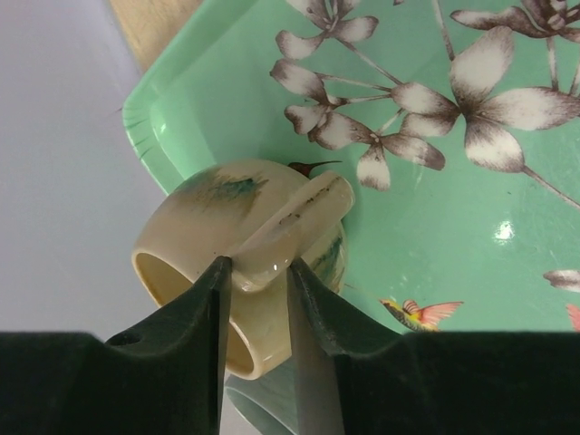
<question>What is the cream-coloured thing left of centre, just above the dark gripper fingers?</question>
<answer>A mug</answer>
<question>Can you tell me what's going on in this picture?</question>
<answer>A dark gripper is at the handle of a cream-coloured mug lying on its side on a green tray decorated with flowers.</answer>
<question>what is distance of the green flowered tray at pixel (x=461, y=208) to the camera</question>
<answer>~167mm</answer>
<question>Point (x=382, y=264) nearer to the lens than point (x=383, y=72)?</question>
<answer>no</answer>
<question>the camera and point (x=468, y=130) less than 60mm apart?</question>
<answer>no</answer>
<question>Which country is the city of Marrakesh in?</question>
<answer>Marrakesh is in Morocco.</answer>
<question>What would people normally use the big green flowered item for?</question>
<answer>Carrying or serving food and drinks</answer>
